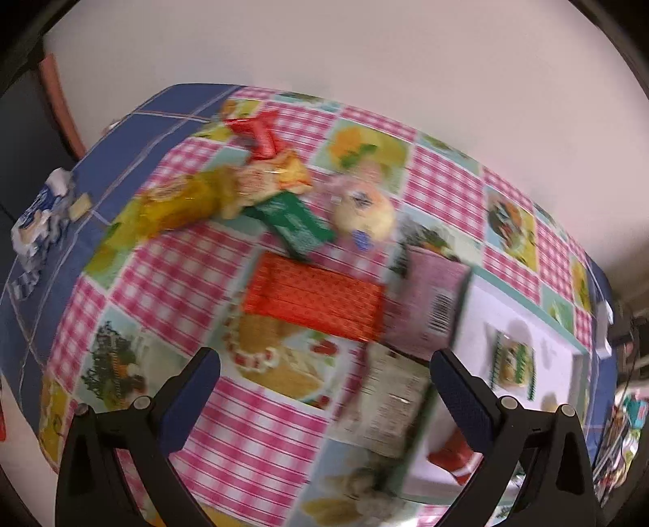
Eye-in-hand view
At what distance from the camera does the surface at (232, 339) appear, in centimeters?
About 19.7 cm
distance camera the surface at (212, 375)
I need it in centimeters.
About 9.4 cm
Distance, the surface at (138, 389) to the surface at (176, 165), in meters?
About 0.273 m
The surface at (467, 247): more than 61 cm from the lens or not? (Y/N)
N
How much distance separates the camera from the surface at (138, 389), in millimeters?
About 164 mm
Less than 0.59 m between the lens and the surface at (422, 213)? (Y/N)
Y
